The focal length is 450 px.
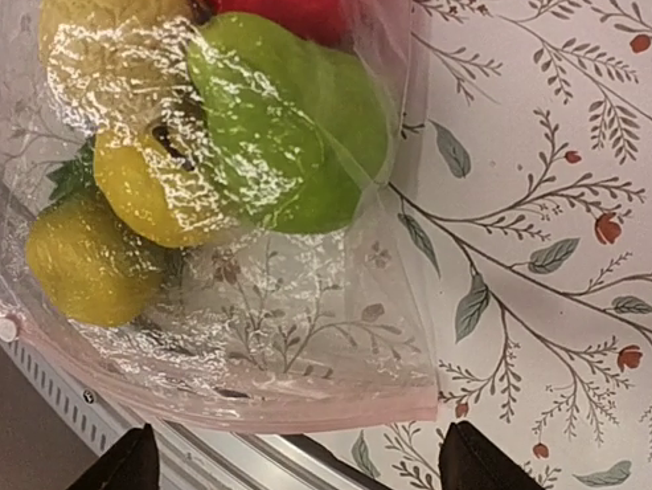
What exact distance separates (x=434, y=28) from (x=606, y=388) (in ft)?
0.57

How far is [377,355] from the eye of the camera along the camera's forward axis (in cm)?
19.9

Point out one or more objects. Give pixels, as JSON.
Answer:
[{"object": "zipper", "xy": [304, 404]}]

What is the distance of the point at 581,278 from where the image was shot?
16.6 cm

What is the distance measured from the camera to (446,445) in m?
0.10

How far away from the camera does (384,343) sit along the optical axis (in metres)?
0.20

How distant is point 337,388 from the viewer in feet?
0.66

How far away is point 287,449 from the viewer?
22.4cm

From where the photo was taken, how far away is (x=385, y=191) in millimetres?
194

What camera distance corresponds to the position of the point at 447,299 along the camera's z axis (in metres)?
0.19

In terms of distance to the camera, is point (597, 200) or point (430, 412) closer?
point (597, 200)

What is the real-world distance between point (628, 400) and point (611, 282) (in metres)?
0.06

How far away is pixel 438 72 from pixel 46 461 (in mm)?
432

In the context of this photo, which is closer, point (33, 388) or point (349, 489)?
point (349, 489)

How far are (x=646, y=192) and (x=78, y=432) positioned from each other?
39.0cm

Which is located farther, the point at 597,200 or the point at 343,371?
the point at 343,371

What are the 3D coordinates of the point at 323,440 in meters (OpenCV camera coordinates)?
(0.000, 0.099, 0.216)

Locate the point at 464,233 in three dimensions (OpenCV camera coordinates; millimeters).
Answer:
(58, -4, 183)
